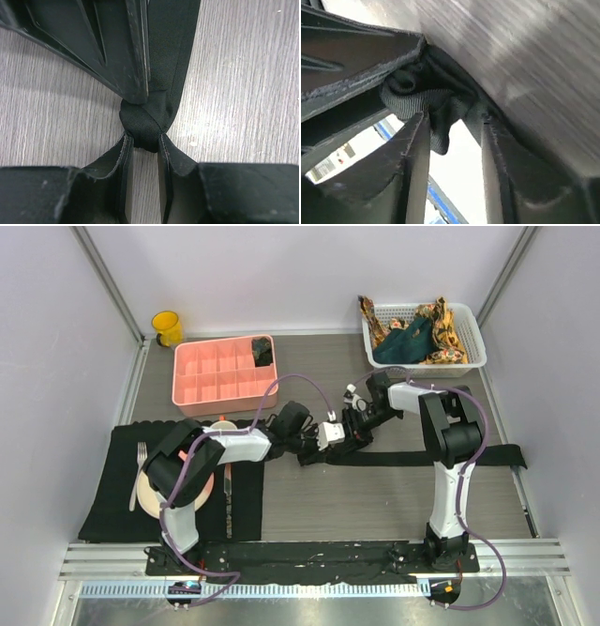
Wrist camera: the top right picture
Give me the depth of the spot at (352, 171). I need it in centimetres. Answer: Its depth is about 8.9 centimetres.
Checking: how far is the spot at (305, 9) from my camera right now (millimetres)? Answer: It's about 158 millimetres away.
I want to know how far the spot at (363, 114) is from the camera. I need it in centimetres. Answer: Estimated at 17.1 centimetres.
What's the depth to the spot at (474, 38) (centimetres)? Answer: Looks like 12.6 centimetres.
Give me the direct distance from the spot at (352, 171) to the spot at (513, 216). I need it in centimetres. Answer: approx 4.2 centimetres
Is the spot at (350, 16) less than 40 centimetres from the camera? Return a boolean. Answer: True
